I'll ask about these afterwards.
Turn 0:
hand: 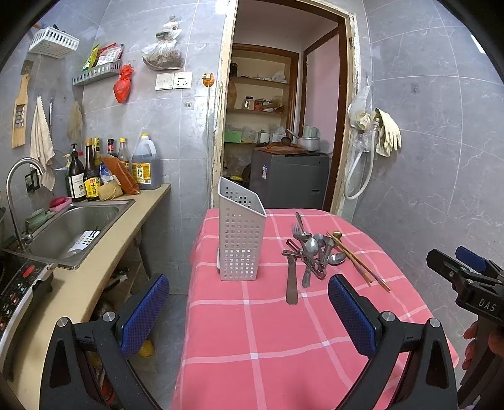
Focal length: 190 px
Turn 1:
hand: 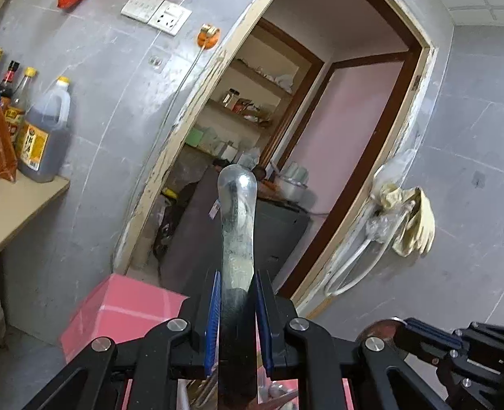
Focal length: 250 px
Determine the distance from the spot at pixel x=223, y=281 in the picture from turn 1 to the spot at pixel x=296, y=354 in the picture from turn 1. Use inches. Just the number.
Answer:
2.1
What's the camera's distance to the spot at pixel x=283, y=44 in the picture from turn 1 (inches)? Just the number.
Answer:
68.7
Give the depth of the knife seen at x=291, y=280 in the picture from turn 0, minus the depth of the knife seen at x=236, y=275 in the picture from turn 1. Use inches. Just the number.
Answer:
9.5
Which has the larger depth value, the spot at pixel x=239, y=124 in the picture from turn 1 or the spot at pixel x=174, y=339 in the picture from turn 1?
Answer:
spot at pixel x=239, y=124 in the picture from turn 1
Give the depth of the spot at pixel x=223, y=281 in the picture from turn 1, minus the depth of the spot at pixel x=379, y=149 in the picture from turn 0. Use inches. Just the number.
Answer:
-25.0
